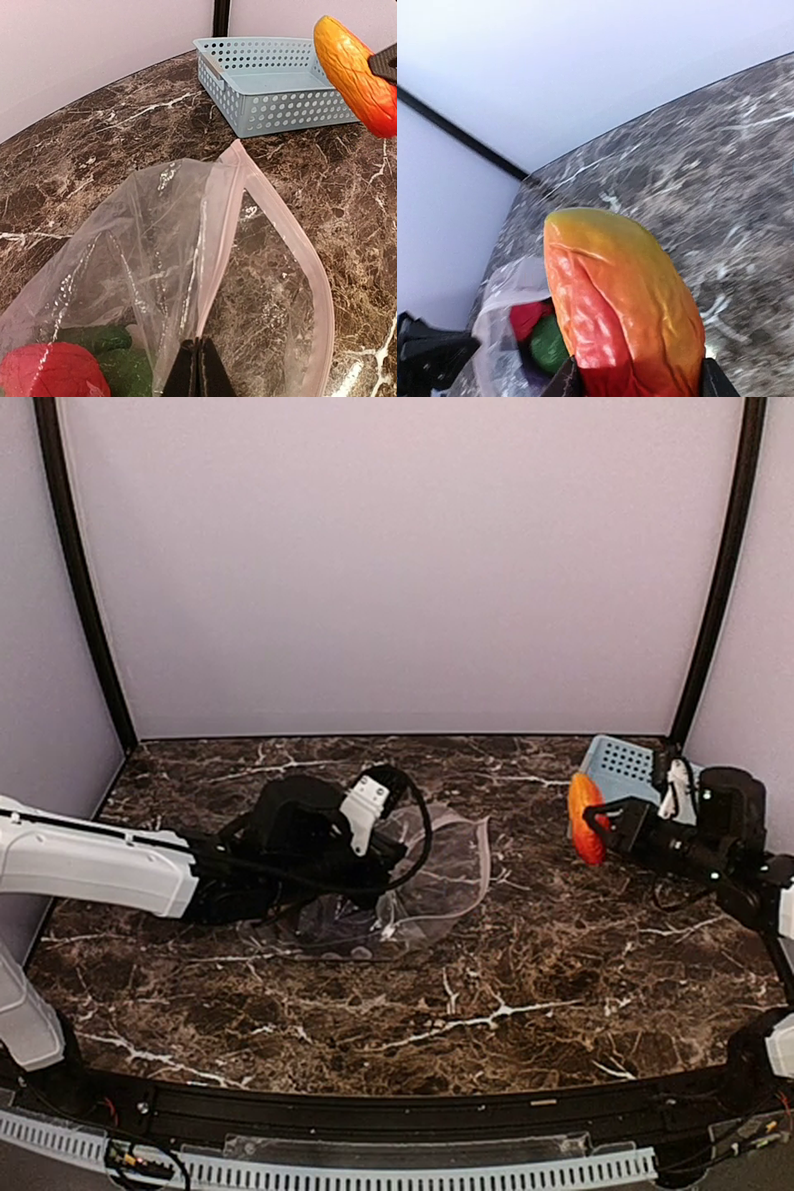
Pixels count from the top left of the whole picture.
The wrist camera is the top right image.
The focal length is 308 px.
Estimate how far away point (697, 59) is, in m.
0.464
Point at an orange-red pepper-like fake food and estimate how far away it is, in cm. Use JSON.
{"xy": [621, 314], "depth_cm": 8.1}
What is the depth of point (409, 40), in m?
0.510
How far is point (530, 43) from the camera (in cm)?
50.1
